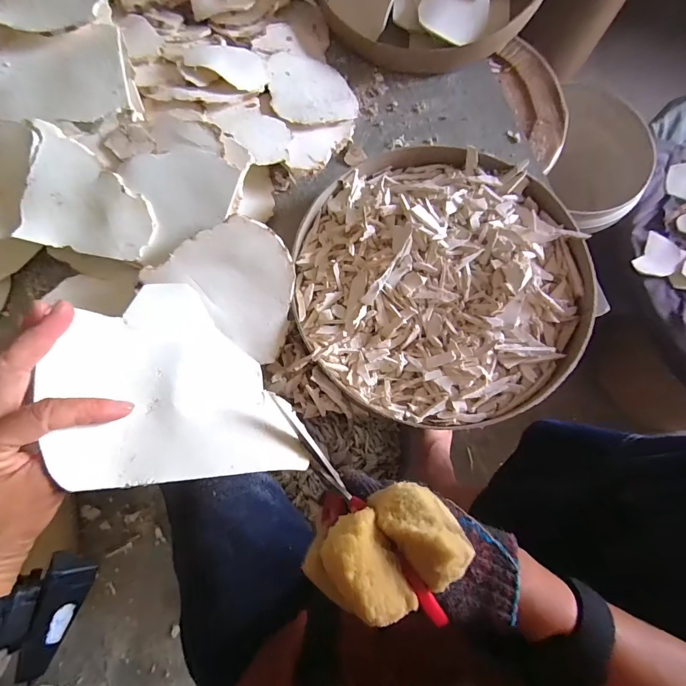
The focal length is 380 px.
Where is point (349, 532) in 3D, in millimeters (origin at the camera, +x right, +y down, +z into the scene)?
(4, 109, 219)

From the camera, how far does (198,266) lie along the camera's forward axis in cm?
36.1

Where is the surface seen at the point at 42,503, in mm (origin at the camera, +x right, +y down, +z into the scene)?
(-180, 96, 230)

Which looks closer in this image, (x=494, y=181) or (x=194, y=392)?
(x=194, y=392)

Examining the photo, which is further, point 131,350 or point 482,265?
point 482,265

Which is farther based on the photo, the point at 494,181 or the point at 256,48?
the point at 256,48

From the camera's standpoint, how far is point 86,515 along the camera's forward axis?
2.830 ft

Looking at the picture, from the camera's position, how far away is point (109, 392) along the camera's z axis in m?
0.25

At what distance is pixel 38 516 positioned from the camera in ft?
0.76

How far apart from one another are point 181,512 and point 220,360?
300 millimetres

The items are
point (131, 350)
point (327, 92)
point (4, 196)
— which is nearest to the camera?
point (131, 350)

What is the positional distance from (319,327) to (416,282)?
0.11 meters

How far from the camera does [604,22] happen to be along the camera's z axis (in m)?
0.96

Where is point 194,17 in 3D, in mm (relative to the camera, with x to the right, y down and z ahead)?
(-190, -416, 489)

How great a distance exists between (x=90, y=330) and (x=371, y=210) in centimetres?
28.0

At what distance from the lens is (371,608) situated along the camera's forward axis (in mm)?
207

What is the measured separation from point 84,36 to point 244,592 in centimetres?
60.9

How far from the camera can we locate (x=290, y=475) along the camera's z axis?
711 millimetres

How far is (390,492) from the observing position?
0.24 meters

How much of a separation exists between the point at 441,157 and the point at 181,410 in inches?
15.19

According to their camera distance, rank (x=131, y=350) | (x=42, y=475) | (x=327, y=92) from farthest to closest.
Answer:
(x=327, y=92) → (x=131, y=350) → (x=42, y=475)

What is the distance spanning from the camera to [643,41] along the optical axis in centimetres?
117.8

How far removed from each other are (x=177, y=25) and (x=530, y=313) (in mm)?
547
